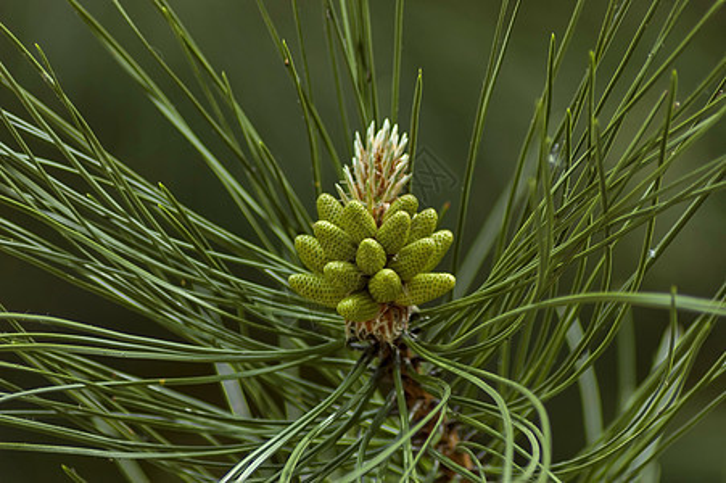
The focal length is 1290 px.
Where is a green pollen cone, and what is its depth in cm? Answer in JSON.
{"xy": [425, 288], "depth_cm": 31.3}
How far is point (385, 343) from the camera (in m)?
0.331
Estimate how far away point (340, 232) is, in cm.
31.2
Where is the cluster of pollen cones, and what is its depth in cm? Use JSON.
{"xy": [374, 245], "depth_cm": 30.5}
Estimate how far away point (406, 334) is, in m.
0.329
